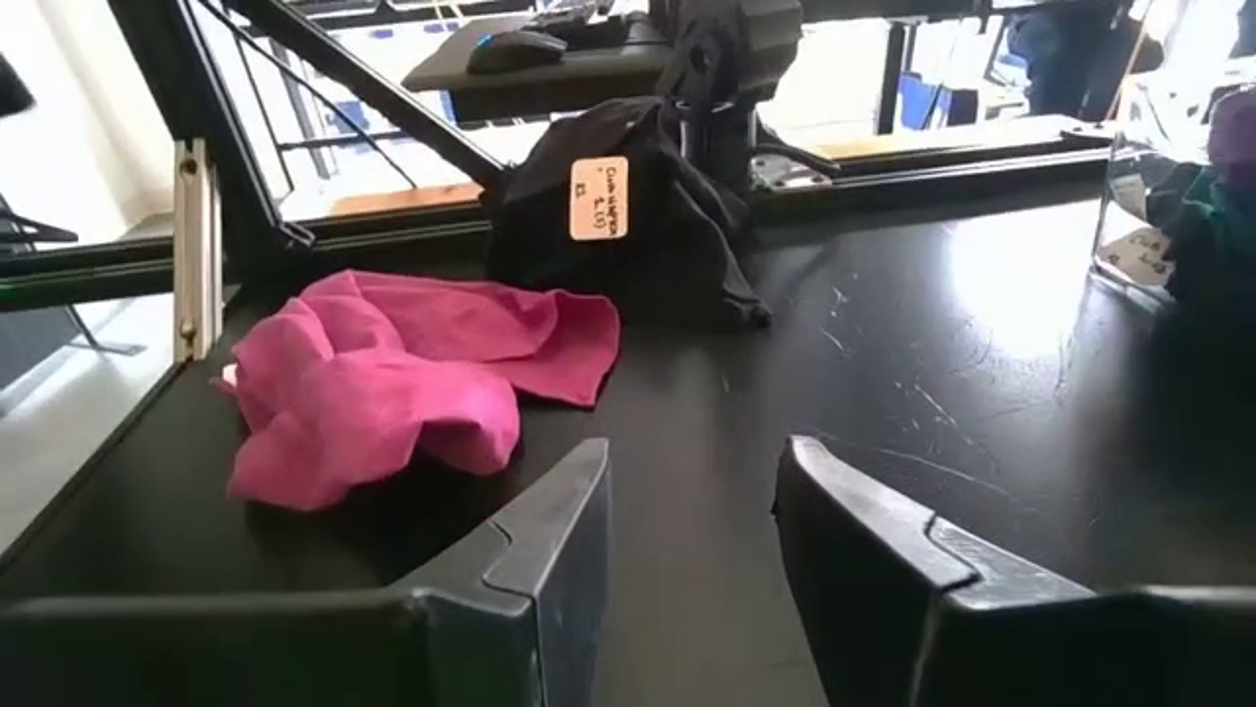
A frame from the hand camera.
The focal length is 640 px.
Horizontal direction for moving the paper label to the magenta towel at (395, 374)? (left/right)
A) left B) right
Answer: A
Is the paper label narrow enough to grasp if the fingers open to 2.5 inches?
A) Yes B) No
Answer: A
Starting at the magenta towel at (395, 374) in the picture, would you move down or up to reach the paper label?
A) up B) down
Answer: A
